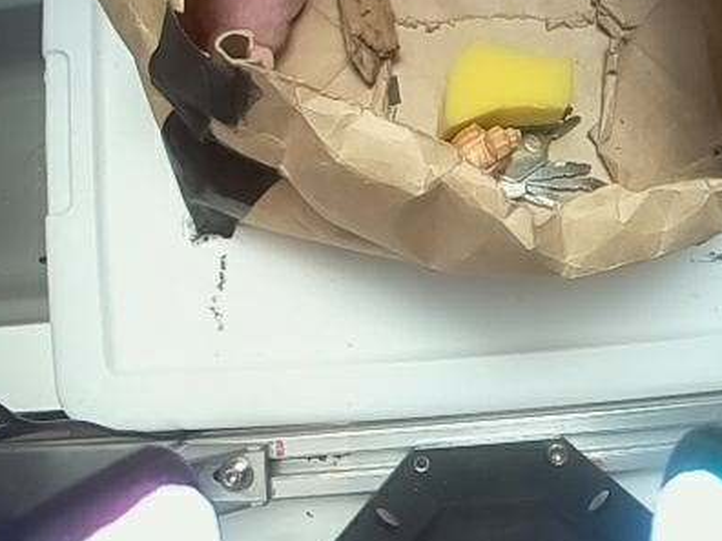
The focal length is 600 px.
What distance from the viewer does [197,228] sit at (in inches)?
12.81

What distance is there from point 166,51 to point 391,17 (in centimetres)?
14.2

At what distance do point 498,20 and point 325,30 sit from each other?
0.089 m

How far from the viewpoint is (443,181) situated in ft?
0.617

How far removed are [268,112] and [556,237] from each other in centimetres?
10.2

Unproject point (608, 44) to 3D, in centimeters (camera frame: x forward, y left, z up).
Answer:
(29.4, -12.5, 11.6)

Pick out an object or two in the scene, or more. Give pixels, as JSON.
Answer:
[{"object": "white table", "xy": [465, 334]}]

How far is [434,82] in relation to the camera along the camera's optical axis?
11.83 inches

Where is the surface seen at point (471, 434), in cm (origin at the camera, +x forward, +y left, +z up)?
(30.6, -5.6, -8.5)

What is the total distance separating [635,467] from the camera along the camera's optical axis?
29.5cm

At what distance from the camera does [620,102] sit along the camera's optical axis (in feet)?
0.946

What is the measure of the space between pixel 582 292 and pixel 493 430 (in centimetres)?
8.5

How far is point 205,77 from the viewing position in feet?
0.642

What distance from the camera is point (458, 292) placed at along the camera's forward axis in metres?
0.306

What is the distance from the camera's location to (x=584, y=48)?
0.967 feet
